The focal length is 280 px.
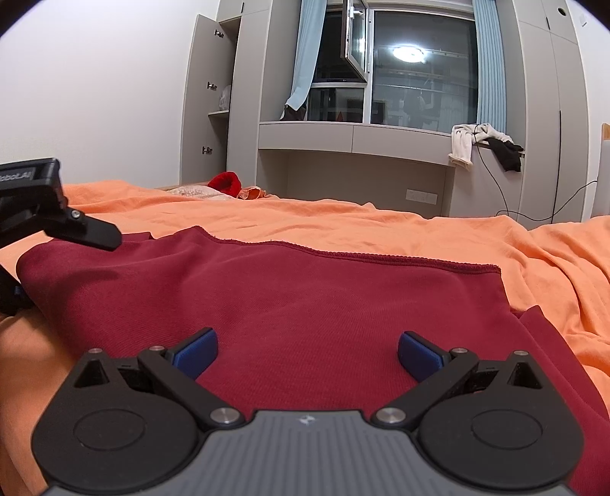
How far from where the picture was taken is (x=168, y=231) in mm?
454

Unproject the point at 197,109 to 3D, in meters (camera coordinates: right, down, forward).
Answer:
(-0.895, -1.264, 1.898)

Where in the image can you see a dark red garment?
(289,297)

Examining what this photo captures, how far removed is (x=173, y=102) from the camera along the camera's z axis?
1.67 m

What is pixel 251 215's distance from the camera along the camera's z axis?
544 millimetres

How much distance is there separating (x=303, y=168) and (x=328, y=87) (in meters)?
0.83

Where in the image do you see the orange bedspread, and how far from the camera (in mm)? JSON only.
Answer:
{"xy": [343, 225], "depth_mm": 506}

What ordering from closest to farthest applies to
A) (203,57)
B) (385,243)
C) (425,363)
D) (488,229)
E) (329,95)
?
(425,363) < (385,243) < (488,229) < (203,57) < (329,95)

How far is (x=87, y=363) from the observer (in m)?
0.07

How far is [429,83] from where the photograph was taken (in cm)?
199.0

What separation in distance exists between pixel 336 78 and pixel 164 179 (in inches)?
68.77

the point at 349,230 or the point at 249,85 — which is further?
the point at 249,85

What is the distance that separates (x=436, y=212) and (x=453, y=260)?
196.1 centimetres

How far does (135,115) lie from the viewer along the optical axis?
4.706 feet

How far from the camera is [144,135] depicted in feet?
5.13

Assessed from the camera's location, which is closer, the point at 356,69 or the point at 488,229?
the point at 488,229

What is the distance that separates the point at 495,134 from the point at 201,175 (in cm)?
224.1

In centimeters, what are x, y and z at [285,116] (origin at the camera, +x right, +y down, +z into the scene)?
(-18.1, -115.1, 196.3)

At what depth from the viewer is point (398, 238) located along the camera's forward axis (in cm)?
46.1
